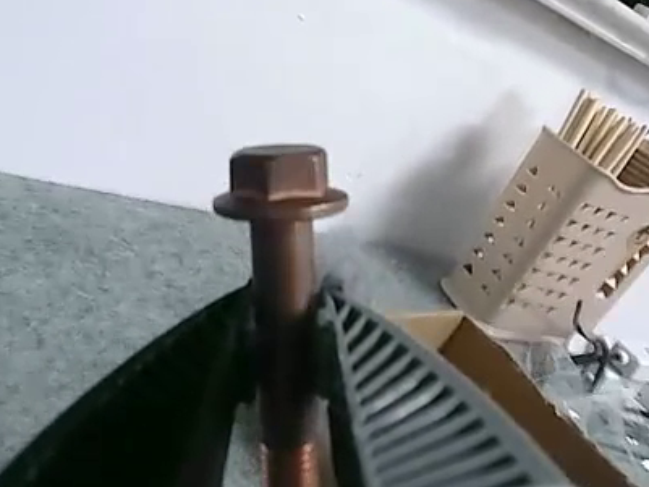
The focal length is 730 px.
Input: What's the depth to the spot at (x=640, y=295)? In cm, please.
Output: The camera is 88.6 centimeters from the spot at (x=640, y=295).
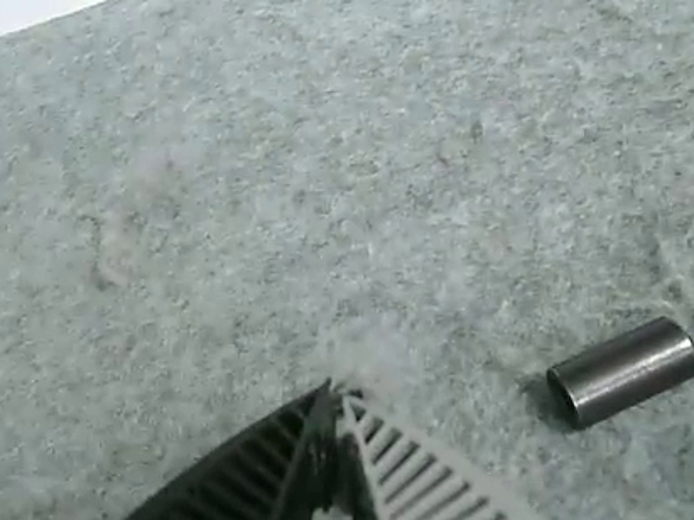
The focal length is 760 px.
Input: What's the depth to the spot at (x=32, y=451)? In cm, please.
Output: The camera is 23.5 centimeters from the spot at (x=32, y=451).
